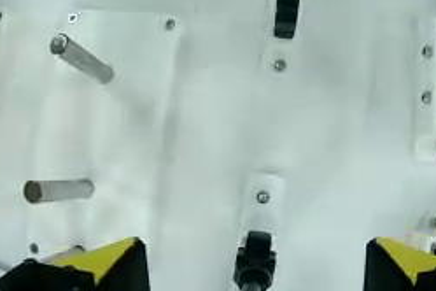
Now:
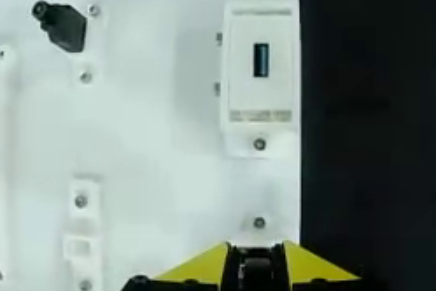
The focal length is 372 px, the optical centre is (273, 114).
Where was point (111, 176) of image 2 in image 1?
[296, 172]
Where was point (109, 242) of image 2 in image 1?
[286, 240]
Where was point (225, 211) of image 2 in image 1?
[407, 210]
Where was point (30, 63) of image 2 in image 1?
[202, 41]
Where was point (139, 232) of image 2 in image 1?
[322, 230]
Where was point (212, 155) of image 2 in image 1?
[403, 157]
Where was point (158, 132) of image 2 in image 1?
[353, 131]
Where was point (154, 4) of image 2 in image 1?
[347, 6]
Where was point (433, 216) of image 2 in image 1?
out of view
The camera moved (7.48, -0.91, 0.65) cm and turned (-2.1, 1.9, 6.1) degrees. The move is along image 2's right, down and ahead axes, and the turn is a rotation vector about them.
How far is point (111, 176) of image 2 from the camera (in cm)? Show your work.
In image 1: (296, 172)
Lens distortion: too large to triangulate
Depth by eye ≈ 14.3 cm
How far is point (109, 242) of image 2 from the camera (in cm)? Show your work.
In image 1: (286, 240)
Lens distortion: too large to triangulate
Depth by eye ≈ 13.9 cm
